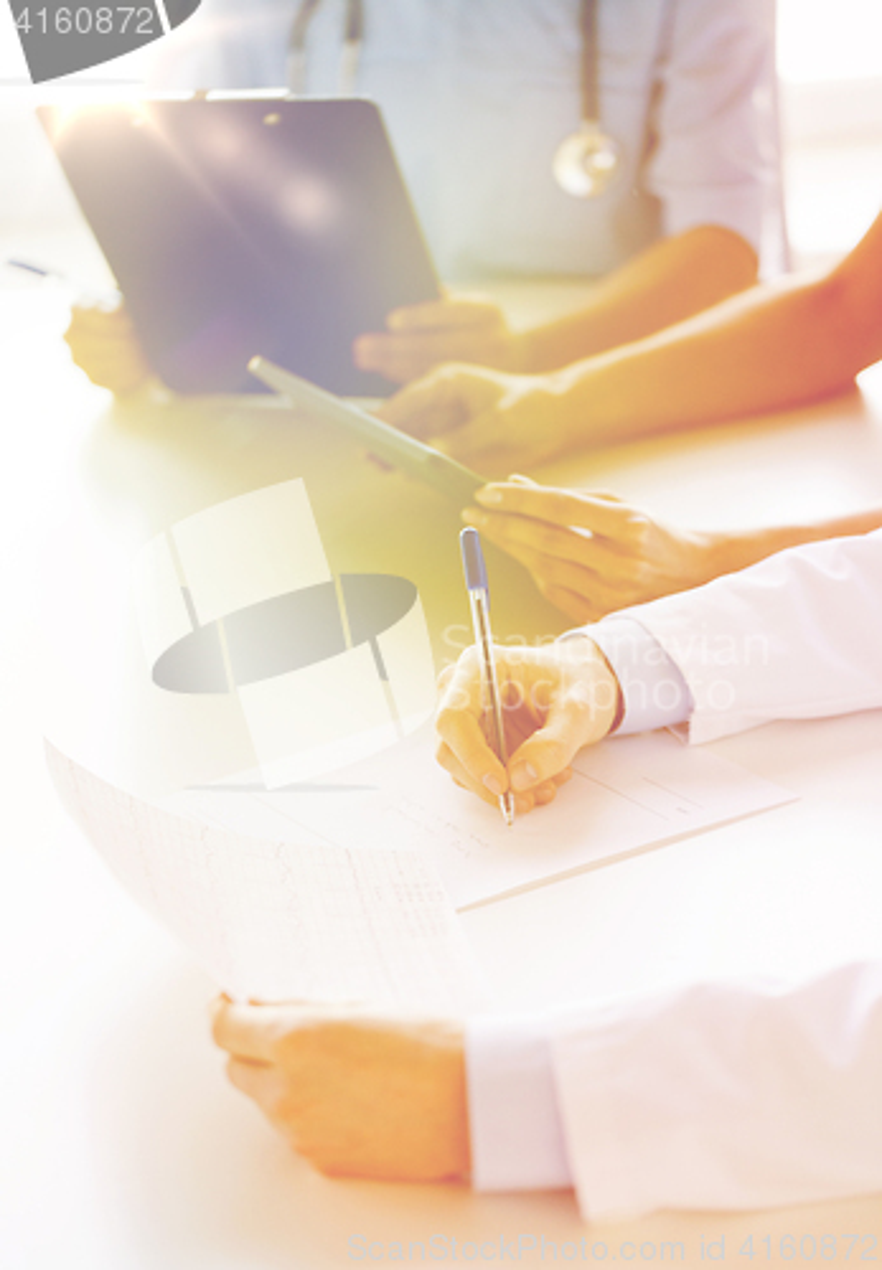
i need the depth for the pen clip
Use a full sentence. The camera depth at the pen clip is 76.7 cm.
Depth to the spot at column 542, row 697, please. Use a full sentence. The spot at column 542, row 697 lies at roughly 83.5 cm from the camera.
How far is the ballpoint pen at column 486, row 648 from me, looking through this camera? Use a full sentence. In camera coordinates, the ballpoint pen at column 486, row 648 has a depth of 77.9 cm.
the depth at the spot at column 410, row 842? Use a full sentence. The camera sees the spot at column 410, row 842 at a depth of 76.0 cm.
Taking 60 cm as the threshold, is the spot at column 707, row 770 beyond it from the camera? (yes/no) yes
Distance of the spot at column 613, row 808 from the lens? Use a full sentence. From where the picture was taken, the spot at column 613, row 808 is about 77.4 cm away.
